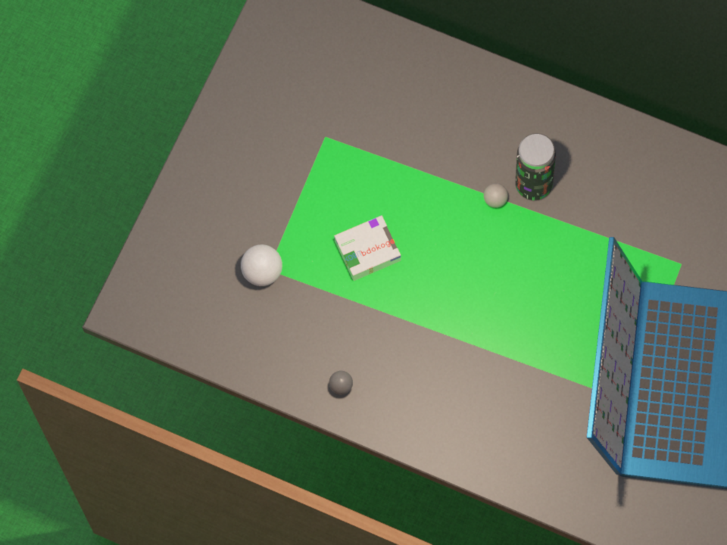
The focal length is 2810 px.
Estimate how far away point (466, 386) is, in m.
4.482
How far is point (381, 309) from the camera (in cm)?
452.7
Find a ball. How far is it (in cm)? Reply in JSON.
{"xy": [341, 382], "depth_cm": 445.0}
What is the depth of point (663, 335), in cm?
448.5
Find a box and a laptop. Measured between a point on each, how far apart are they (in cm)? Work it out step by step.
Box: pixel (367, 247), depth ≈ 453.1 cm
Laptop: pixel (659, 378), depth ≈ 446.2 cm
Gap across the image ≈ 50.9 cm
Depth gap = 453.1 - 446.2 = 6.9 cm
Distance = sqrt(gap across the image^2 + depth gap^2) = sqrt(50.9^2 + 6.9^2) = 51.4 cm
